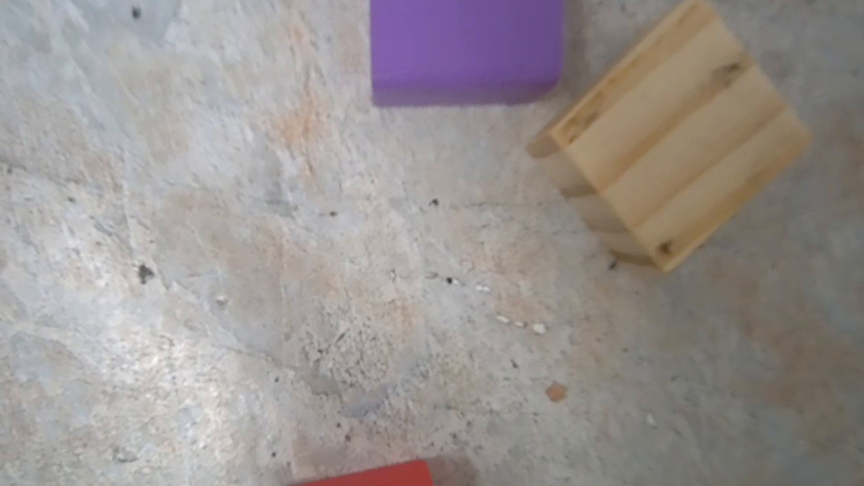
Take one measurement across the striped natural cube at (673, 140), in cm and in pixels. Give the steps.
True size: about 2.9 cm
Endpoints: (610, 71), (736, 210)
Size in the image = sqrt((736 - 610)^2 + (210 - 71)^2) = 188 px
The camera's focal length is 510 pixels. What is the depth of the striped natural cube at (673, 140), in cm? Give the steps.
Distance = focal length * true size / size in the image = 510 * 2.9 / 188 = 7.9 cm
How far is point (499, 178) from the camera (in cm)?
9.5
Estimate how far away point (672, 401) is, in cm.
9.9
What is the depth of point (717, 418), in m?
0.10
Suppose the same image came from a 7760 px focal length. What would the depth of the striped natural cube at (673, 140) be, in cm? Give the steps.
Distance = focal length * true size / size in the image = 7760 * 2.9 / 188 = 119.7 cm
